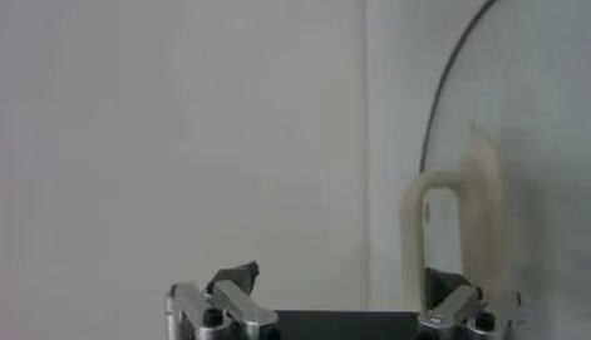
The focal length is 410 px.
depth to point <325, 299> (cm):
53
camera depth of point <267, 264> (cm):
52
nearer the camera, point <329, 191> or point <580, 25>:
point <580, 25>
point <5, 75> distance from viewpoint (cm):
50
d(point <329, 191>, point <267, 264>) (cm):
12
